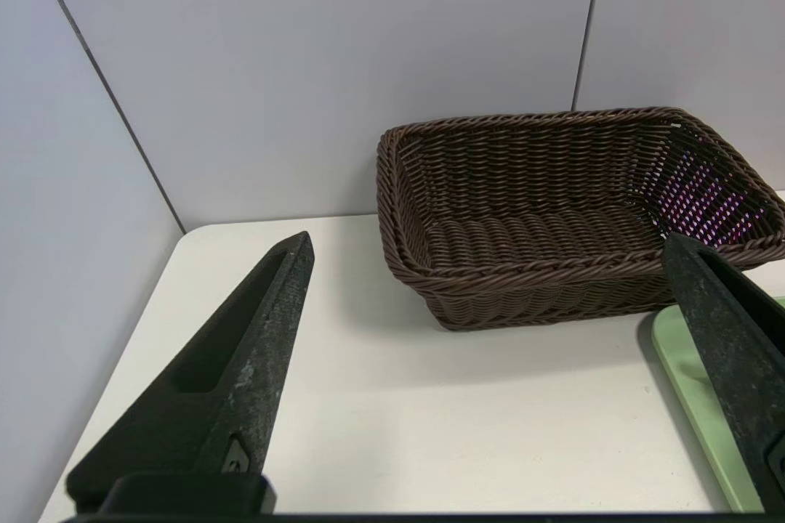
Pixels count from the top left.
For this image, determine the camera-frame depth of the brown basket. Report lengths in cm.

about 47.9 cm

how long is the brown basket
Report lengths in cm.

about 30.0 cm

